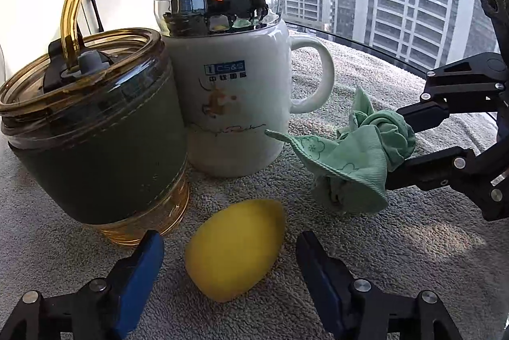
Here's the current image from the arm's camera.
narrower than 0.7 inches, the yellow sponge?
Nope.

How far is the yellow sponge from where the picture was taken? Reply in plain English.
Somewhere near 4.0 inches.

